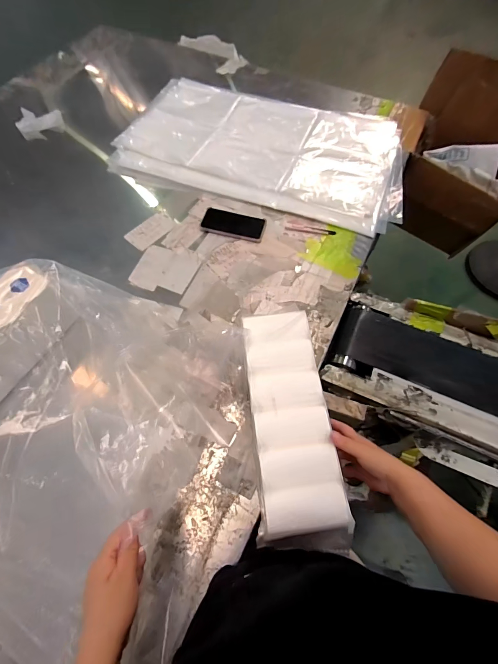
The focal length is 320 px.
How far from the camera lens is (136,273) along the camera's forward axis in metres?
0.781

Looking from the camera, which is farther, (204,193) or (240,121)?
(240,121)

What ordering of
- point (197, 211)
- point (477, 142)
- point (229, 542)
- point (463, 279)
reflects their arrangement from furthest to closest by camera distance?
point (463, 279)
point (477, 142)
point (197, 211)
point (229, 542)

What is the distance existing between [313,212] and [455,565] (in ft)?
2.528

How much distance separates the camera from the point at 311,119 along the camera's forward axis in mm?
1032

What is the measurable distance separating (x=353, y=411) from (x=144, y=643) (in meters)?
0.487

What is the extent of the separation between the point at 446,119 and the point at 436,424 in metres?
1.043

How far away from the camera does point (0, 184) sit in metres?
0.921

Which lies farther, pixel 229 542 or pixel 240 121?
pixel 240 121

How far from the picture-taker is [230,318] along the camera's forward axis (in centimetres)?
72.7

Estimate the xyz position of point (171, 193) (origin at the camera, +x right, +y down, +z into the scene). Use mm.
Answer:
(-218, -388, 904)

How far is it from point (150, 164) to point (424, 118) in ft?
2.887

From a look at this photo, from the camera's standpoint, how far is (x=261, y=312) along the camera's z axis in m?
0.734

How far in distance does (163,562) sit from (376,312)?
0.633 metres

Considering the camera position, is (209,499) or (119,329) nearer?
(209,499)

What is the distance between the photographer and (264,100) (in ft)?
3.502

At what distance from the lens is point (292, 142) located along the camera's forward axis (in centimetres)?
98.9

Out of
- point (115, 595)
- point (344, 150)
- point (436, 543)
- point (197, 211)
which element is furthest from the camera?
point (344, 150)

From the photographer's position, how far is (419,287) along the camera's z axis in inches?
73.35

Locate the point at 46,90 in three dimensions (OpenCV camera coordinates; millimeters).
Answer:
(-748, -894, 1188)

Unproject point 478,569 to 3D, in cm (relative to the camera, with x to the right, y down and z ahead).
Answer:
(27.9, 28.9, 39.2)

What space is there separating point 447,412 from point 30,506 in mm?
771

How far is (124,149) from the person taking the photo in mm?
959
